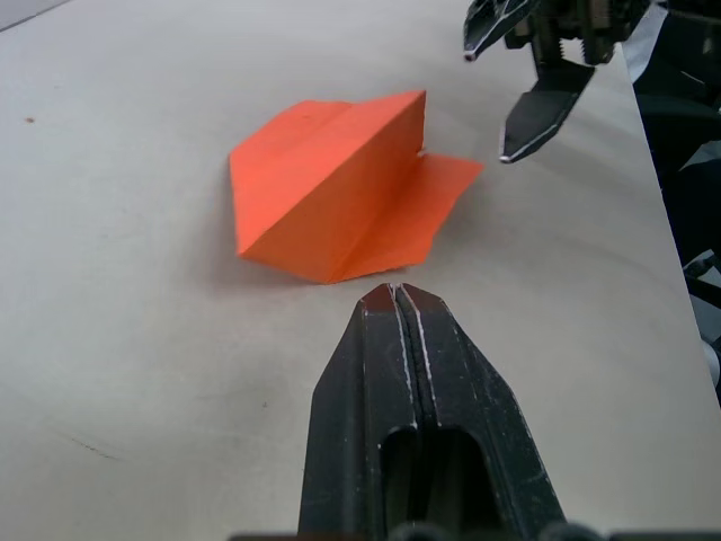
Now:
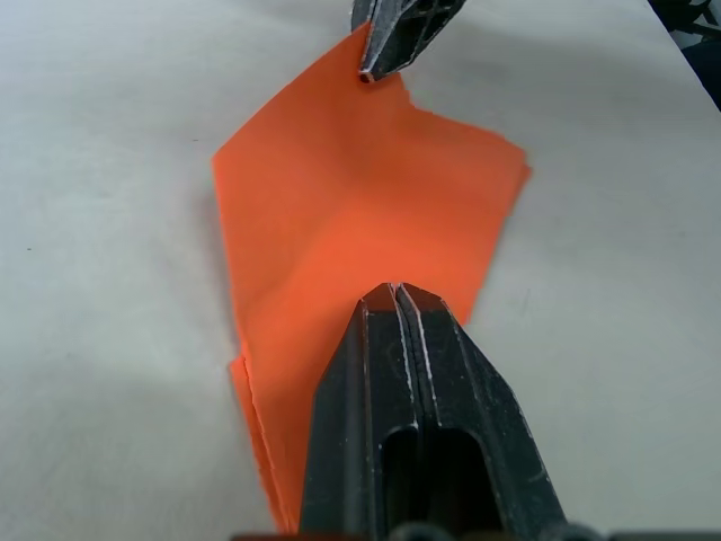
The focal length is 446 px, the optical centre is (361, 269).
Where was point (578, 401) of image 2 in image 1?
[515, 369]
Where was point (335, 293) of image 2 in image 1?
hidden
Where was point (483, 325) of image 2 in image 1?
[472, 323]
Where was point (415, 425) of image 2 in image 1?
on the gripper
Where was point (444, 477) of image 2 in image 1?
on the gripper
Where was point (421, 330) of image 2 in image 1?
on the gripper
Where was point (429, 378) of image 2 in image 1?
on the gripper
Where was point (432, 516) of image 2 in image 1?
on the gripper
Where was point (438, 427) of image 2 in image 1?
on the gripper
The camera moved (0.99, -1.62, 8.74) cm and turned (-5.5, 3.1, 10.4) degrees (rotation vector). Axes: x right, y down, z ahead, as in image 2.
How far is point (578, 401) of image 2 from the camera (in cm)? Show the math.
Same point in image 1: (515, 369)
Lens distortion: small
Without the rotation = (515, 369) rotated by (5.5, -3.1, -10.4) degrees = (498, 298)
Parallax in y = 298 - 401 = -103 px
Pixels from centre = 298 - 269 = 29 px
Depth = (focal length · move down - pixels from centre · move ahead) / parallax = (446 · (-1.62) - 29 · 8.74) / (-103) = (-722.52 - 253.46) / (-103) = -975.98 / (-103) = 9.5 cm
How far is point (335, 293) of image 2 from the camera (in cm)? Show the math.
Same point in image 1: hidden, so can't triangulate
Depth ≈ 9.9 cm
